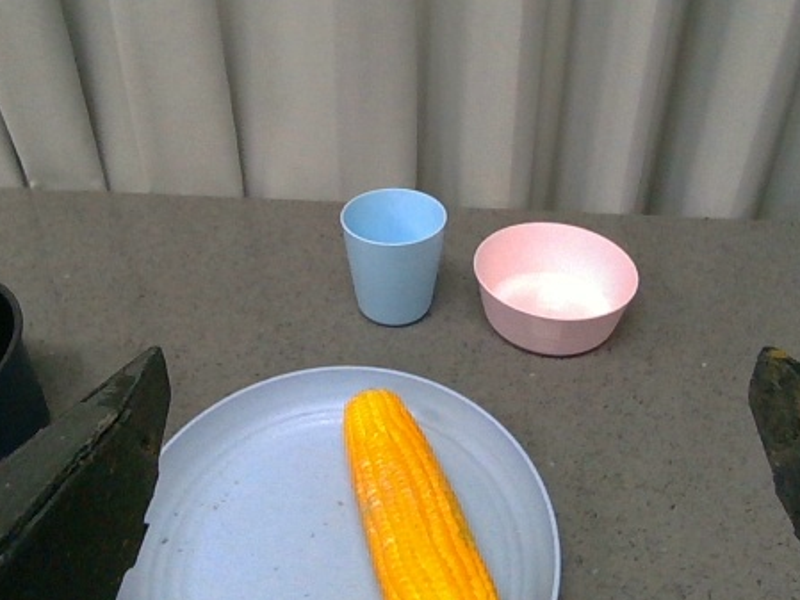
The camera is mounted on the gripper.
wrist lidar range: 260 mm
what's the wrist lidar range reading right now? 260 mm
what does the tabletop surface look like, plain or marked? It's a grey-brown surface with fine dark speckles.
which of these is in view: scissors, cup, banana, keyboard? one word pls Cup
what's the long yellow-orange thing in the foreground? It's an ear of corn, probably a toy or fake one.
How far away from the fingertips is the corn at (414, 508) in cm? Approx. 27.0 cm.
